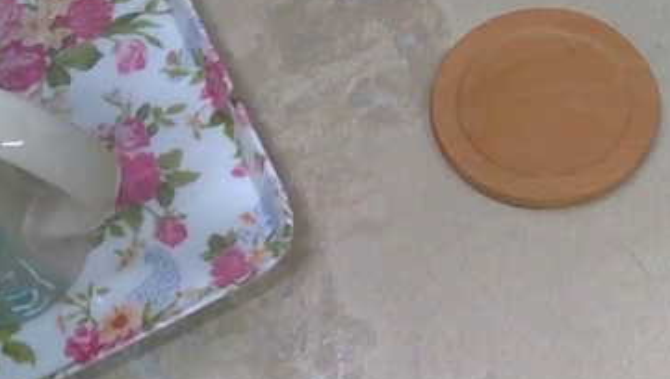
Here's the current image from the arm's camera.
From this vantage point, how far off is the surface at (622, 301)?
28.6 centimeters
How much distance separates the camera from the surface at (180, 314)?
29.5 centimeters
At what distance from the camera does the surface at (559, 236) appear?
30.1 centimeters
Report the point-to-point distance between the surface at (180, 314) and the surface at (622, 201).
17.3 centimeters
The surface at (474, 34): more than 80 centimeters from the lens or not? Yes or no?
no
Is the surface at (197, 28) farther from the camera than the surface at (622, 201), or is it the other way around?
the surface at (197, 28)
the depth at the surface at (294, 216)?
32.4 centimeters
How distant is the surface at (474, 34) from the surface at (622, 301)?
12.8 centimeters
